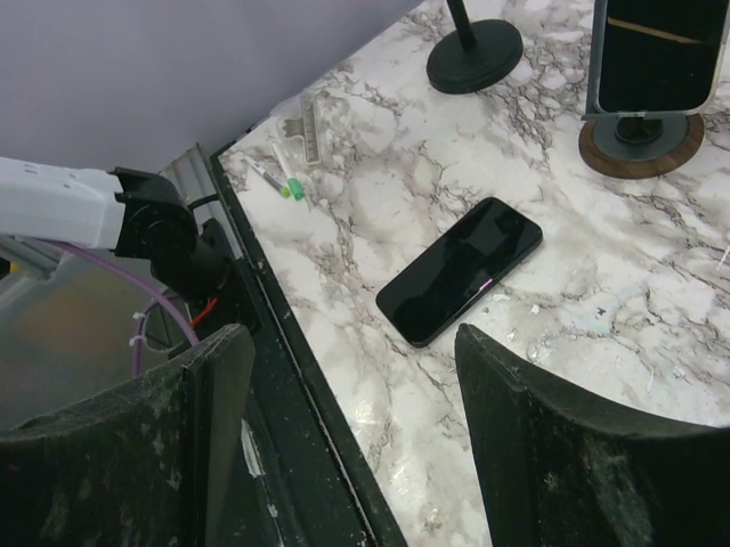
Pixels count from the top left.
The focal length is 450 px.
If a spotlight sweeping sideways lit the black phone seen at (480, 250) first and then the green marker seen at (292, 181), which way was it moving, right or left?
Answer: left
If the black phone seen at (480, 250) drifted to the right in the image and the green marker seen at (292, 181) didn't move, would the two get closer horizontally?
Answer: no
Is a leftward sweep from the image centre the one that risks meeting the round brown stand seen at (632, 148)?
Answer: no
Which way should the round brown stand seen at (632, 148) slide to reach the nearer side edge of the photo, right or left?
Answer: right
